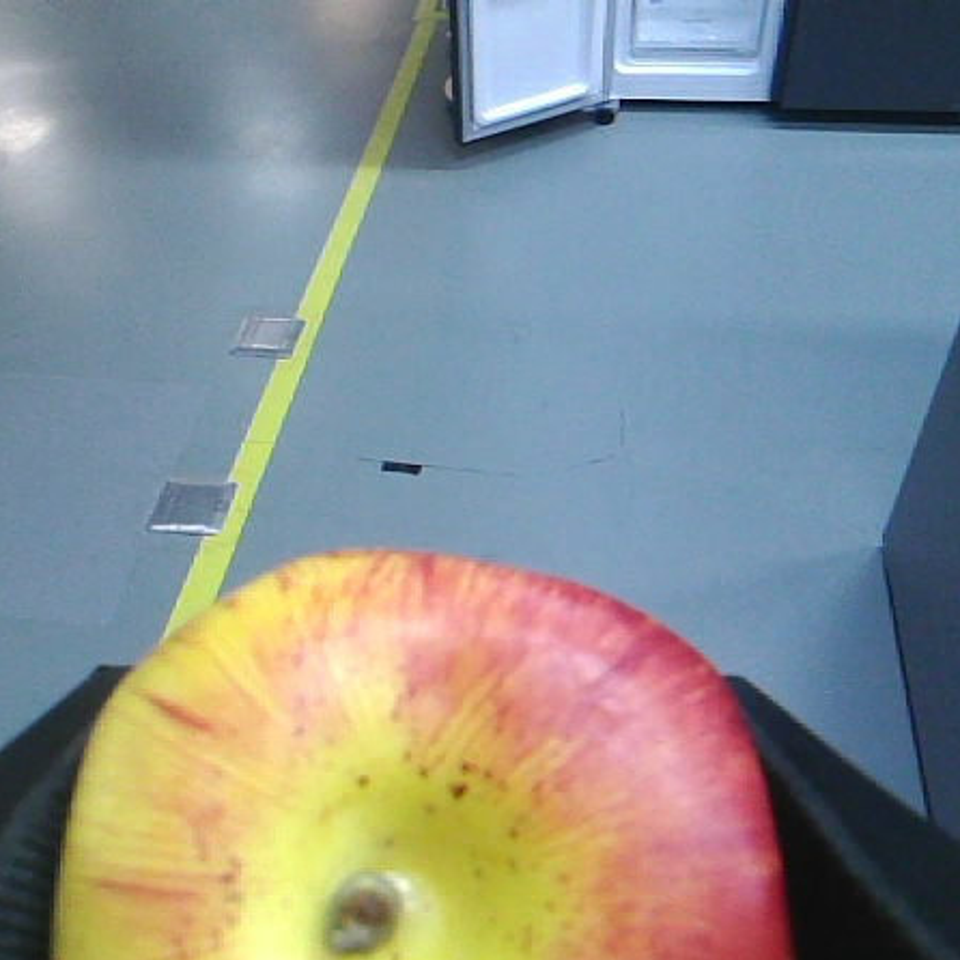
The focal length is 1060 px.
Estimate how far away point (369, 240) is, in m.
2.240
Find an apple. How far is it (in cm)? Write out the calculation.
Position in the image: (450, 713)
Edge pixels: (74, 792), (767, 792)
Size in pixels = 767 - 74 = 693 px
Real size ~ 6.0 cm
Distance = focal length * real size / size in pixels = 1060 * 6.0 / 693 = 9.2 cm
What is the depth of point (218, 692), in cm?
9.4
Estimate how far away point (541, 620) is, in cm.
9.9
